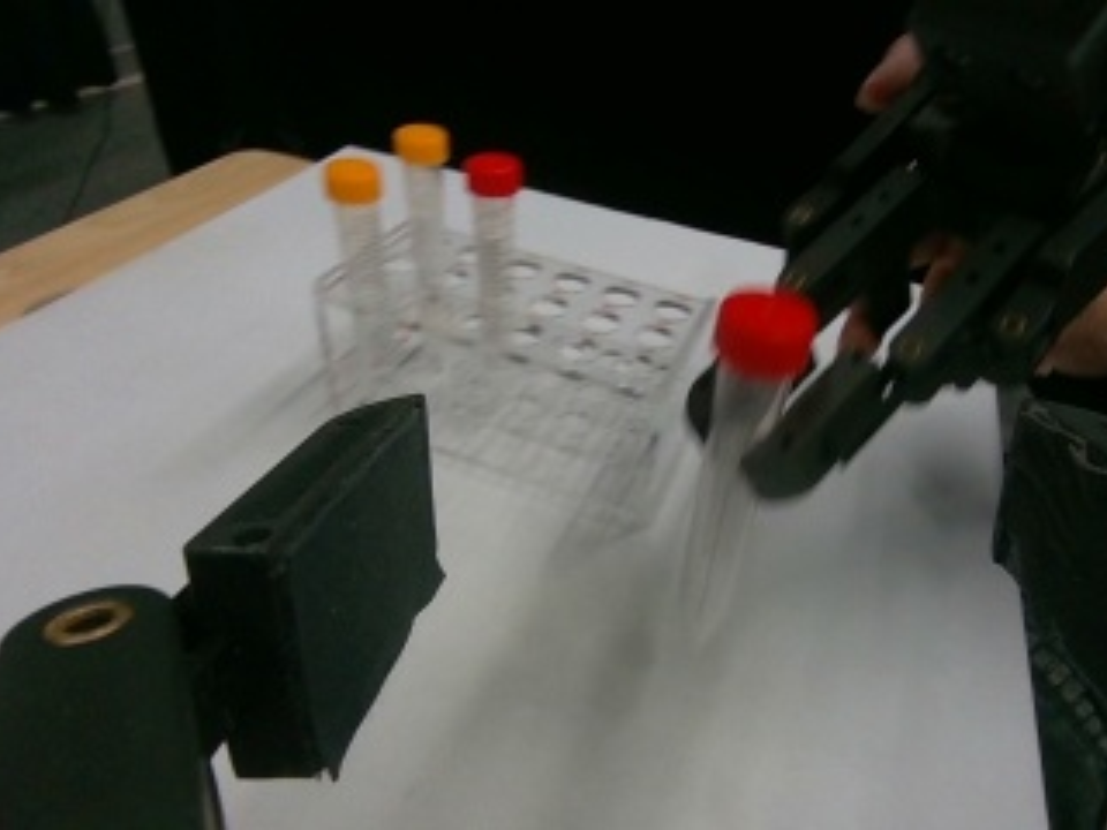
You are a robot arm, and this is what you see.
Q1. What's the camera's distance to the red screw cap located at (766, 330)? Measure in inches. Roughly is fine.
A1. 6

Q2. Before I pick it up, is the red screw cap located at (766, 330) wider than 0.34 in?
A2. Yes

